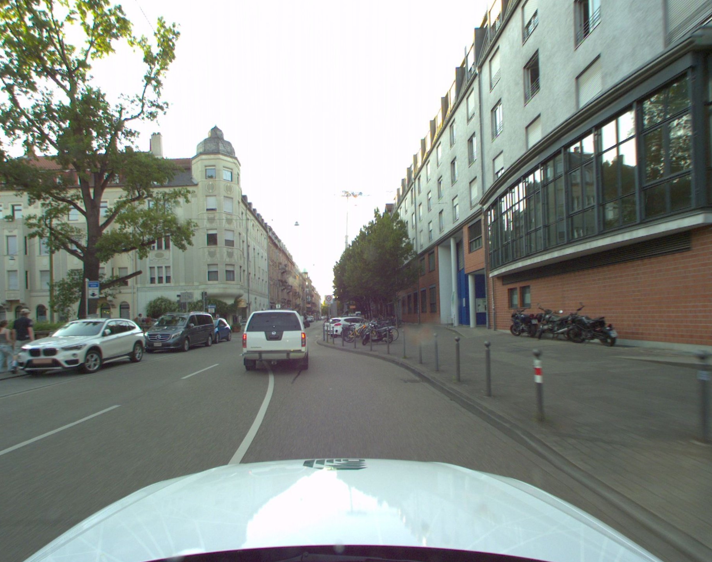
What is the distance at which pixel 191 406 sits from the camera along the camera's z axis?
6.33 metres

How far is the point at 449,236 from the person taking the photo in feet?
99.7

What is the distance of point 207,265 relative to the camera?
3883 centimetres

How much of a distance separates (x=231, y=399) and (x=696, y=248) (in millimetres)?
11683

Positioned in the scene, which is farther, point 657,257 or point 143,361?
point 143,361

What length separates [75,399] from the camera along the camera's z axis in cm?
692

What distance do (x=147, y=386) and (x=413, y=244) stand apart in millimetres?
31619

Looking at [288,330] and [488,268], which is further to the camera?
[488,268]

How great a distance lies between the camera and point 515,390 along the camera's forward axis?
6.73m

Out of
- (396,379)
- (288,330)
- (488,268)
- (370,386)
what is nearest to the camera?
(370,386)

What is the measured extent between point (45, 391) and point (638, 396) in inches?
442

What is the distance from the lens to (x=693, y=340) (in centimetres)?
1016

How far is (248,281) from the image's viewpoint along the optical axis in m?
47.6

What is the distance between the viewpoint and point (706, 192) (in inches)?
387

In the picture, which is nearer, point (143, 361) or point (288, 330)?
point (288, 330)

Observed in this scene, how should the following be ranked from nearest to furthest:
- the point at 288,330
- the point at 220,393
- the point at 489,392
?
the point at 489,392, the point at 220,393, the point at 288,330

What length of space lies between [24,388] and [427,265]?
33.1 meters

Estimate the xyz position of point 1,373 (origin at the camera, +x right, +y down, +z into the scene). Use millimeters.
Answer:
(-10319, 2631, 10070)

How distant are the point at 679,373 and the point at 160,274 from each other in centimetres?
4201

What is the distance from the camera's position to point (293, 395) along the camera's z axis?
7200 mm

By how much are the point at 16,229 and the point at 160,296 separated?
16646 millimetres

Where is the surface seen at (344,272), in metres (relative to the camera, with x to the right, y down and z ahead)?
(-1.96, -1.10, 57.51)

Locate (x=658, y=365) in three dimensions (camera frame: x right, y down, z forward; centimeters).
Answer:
(634, 178, 836)
